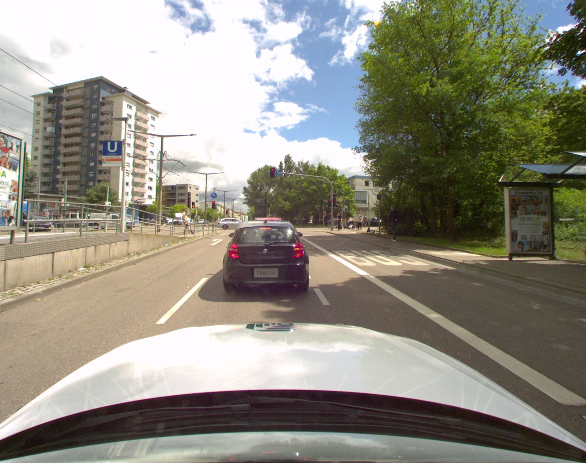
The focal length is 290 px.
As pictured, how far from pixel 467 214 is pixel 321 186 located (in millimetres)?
38477

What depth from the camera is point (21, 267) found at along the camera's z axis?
17.6ft

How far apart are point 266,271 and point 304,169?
66.0 metres

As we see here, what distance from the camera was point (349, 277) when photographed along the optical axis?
729cm

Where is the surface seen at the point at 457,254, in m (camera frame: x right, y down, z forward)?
(5.56, 0.74, 10.72)

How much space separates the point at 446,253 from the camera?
11030mm

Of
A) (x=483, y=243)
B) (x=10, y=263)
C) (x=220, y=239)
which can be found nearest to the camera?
(x=10, y=263)

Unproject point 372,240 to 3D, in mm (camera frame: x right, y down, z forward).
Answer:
(4248, 455, 16700)

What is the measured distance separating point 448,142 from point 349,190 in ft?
145

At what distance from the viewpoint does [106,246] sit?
8.44 metres

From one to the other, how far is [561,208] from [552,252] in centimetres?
503

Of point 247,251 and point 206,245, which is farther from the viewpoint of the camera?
point 206,245

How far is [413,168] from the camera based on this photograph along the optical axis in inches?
568

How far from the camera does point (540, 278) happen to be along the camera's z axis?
22.0 ft

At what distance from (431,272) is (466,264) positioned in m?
1.36

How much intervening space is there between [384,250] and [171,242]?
10115 millimetres

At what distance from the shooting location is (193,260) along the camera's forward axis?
988cm

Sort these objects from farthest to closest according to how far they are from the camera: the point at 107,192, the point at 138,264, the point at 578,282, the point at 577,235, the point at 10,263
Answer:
1. the point at 107,192
2. the point at 577,235
3. the point at 138,264
4. the point at 578,282
5. the point at 10,263

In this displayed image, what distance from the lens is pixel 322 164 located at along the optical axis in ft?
198

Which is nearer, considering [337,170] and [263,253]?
[263,253]

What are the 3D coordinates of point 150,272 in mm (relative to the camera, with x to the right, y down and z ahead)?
(-3908, 1092, 7744)

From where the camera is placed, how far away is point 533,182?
974 cm
